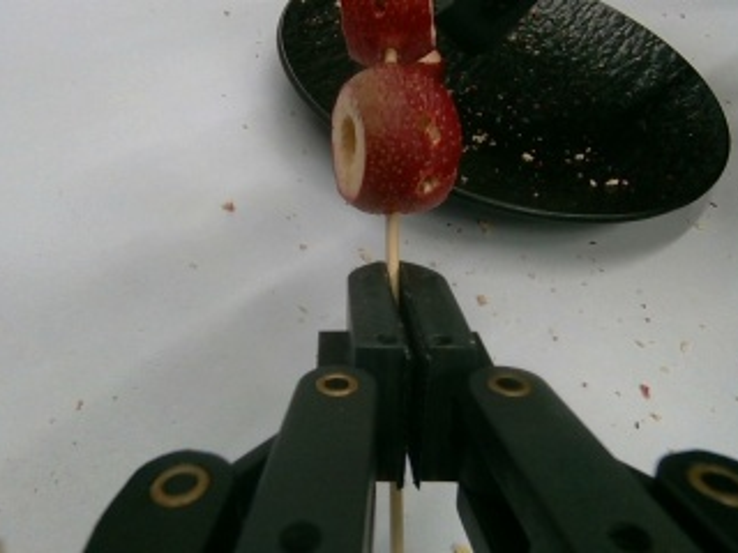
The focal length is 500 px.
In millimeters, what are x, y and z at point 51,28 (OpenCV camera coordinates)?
(-152, -119, 230)

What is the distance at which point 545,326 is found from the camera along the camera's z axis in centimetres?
17.4

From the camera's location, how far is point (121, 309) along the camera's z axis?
0.15 meters

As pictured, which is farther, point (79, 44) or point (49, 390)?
point (79, 44)

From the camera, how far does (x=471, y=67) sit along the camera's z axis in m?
0.25

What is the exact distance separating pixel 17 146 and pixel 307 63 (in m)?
0.12

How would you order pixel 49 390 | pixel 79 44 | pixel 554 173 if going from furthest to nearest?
1. pixel 79 44
2. pixel 554 173
3. pixel 49 390

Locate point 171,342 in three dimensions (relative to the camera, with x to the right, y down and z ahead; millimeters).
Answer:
(-59, 20, 146)

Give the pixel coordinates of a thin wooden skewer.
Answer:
(390, 243)

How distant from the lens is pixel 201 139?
201 mm

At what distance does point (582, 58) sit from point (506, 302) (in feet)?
0.56

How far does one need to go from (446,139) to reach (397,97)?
10 mm

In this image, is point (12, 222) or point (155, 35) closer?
point (12, 222)

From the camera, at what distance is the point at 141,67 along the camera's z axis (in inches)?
8.76

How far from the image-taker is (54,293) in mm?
148

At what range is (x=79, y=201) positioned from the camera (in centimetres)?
17.1

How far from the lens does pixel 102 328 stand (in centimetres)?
14.5
